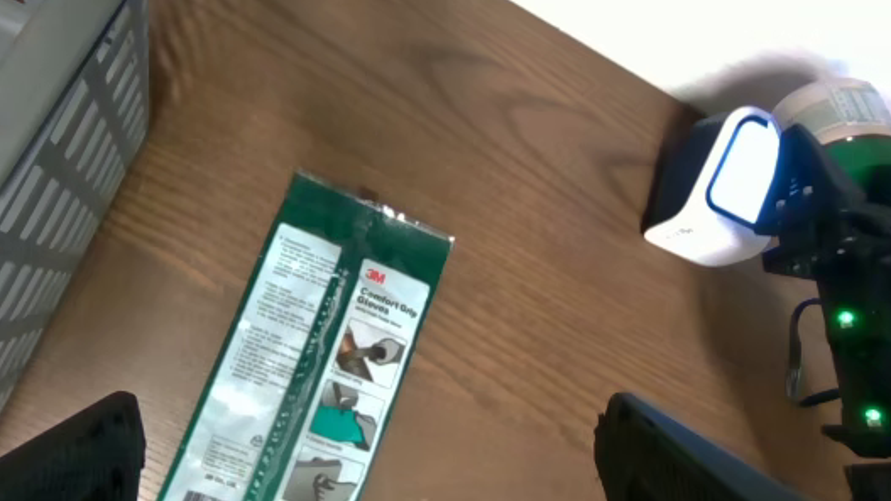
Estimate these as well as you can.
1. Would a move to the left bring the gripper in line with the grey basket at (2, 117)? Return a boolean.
True
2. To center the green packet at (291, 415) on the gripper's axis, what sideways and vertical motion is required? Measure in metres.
Left: 0.055 m, then down: 0.224 m
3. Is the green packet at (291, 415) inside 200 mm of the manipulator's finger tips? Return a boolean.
False
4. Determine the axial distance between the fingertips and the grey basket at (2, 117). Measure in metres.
Roughly 0.064 m
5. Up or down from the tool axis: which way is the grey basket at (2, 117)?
Up
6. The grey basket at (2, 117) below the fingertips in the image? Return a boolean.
False
